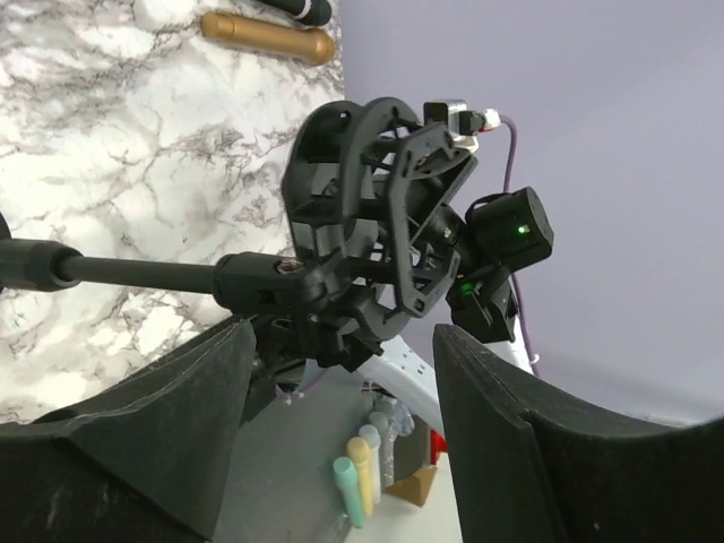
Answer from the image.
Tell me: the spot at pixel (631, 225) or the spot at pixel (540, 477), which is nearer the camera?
the spot at pixel (540, 477)
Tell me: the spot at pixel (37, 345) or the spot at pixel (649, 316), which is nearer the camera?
the spot at pixel (37, 345)
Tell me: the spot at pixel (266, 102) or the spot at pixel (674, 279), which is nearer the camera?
the spot at pixel (266, 102)
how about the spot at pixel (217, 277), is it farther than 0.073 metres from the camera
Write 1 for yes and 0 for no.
1
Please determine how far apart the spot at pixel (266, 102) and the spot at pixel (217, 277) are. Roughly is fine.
0.47 metres
